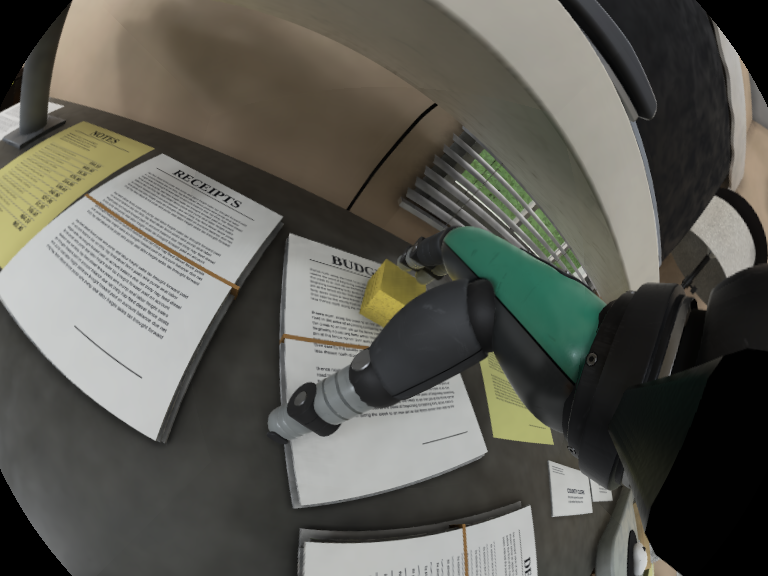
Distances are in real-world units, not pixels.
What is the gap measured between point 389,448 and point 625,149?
0.258 metres

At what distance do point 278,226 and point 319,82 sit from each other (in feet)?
0.879

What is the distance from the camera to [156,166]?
0.659 ft

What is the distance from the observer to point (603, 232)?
131mm

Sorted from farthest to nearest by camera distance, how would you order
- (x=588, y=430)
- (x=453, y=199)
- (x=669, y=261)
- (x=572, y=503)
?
1. (x=669, y=261)
2. (x=453, y=199)
3. (x=572, y=503)
4. (x=588, y=430)

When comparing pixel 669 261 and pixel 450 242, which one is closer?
pixel 450 242

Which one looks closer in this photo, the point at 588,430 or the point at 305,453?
the point at 588,430

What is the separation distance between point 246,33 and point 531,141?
0.470 metres

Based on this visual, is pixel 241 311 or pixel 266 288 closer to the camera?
pixel 241 311

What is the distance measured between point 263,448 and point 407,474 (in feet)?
0.381

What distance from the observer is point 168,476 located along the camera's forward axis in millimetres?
84

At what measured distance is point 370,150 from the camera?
42.0cm

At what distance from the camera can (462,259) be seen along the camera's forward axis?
11.8 cm

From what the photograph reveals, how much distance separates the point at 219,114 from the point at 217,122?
16 millimetres

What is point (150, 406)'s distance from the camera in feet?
0.316

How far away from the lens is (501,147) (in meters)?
0.224

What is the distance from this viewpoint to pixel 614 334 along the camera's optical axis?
4.6cm

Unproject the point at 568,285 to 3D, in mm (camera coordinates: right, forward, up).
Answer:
(62, 71, 1)

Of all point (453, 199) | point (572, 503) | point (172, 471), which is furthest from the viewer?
point (453, 199)

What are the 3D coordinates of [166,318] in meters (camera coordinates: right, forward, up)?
(-0.156, 0.136, -0.022)

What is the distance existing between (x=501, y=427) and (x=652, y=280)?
26.9 cm

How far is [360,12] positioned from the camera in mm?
77

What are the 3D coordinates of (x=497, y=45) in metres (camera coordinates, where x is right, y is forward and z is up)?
(0.038, 0.052, 0.082)
